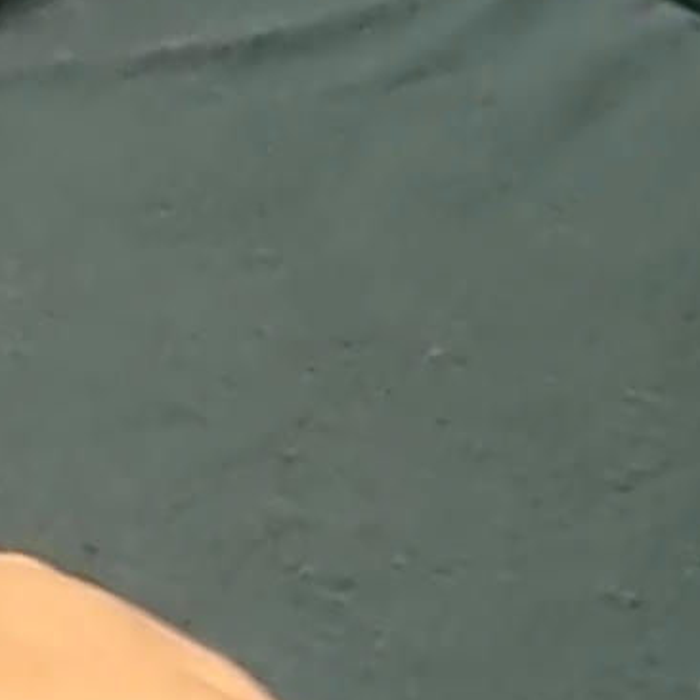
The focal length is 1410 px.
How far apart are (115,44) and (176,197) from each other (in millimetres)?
42

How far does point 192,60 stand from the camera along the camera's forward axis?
24.1 cm

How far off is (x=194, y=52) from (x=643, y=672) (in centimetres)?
13.3

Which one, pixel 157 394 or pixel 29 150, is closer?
pixel 157 394

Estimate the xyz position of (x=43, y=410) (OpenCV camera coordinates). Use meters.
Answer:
(-0.041, 0.008, 0.188)

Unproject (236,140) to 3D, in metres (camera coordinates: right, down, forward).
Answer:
(-0.018, -0.034, 0.228)

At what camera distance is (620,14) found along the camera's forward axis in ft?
0.819

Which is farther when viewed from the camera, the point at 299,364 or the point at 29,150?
the point at 29,150

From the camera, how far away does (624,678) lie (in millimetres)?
163

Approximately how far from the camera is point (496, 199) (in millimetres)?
217

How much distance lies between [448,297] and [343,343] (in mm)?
17

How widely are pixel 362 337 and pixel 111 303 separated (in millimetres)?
37

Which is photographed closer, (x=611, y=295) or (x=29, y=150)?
(x=611, y=295)

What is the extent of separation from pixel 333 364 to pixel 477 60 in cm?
7.1

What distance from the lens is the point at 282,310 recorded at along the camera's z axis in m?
0.200

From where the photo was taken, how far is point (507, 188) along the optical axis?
218mm

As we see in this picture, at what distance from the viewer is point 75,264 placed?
20.8cm

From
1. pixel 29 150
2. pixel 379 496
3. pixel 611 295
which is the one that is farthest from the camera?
pixel 29 150

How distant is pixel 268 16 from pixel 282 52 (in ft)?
0.042

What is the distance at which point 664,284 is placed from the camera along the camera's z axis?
0.660 feet

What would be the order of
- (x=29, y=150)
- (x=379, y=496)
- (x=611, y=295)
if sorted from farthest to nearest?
(x=29, y=150) → (x=611, y=295) → (x=379, y=496)

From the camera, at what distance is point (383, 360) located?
198 millimetres

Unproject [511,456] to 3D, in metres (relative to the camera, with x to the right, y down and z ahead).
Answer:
(0.021, 0.014, 0.187)
